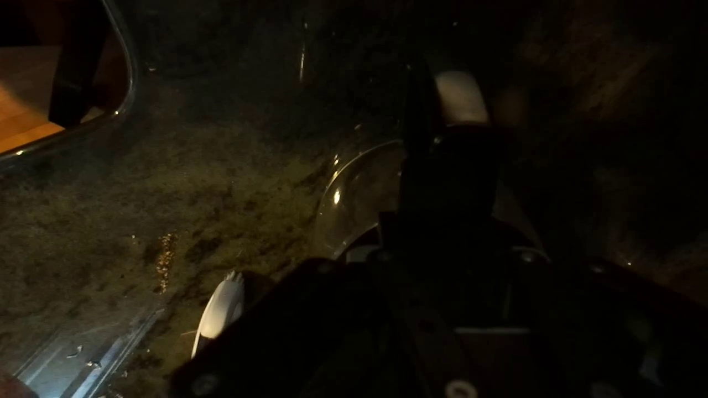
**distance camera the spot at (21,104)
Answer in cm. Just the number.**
119.2

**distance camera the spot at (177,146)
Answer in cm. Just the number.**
33.7

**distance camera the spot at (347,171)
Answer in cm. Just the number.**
34.4

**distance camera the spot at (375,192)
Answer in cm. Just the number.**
34.1

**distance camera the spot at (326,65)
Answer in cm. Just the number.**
31.3

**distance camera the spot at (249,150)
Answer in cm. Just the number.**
33.8

